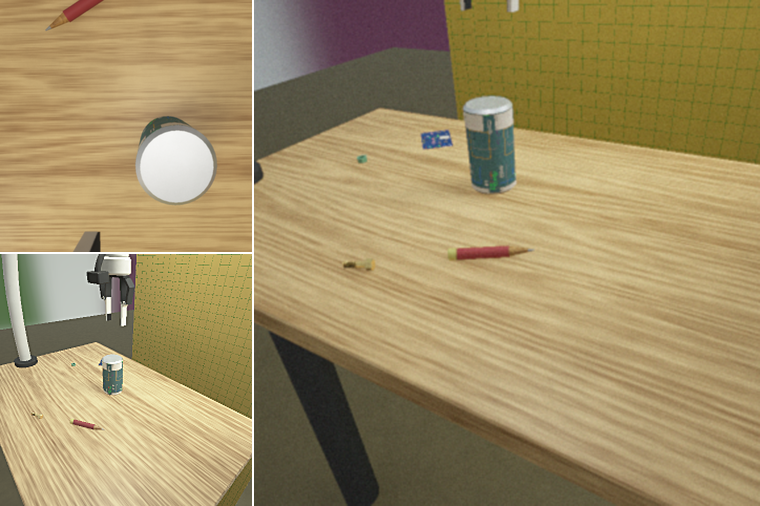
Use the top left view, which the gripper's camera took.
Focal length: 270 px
Which sits in front relative to the camera, the can at 175,161 or the point at 97,42?
The can at 175,161
Calculate the distance from the marker at 76,10 to the point at 39,13.
Roughly 49 mm
Depth to the marker at 76,10, please.
Roughly 315 mm
Calculate the distance from the point at 233,137 to the can at 175,161.
Roughly 148 mm
Depth to the point at 35,121, please.
Roughly 346 mm
How far does the point at 39,13 lie from the point of view of this shot?
Roughly 332 mm
depth of the point at 17,53
Roughly 339 mm
camera to the point at 31,206 distance pls
Roughly 358 mm
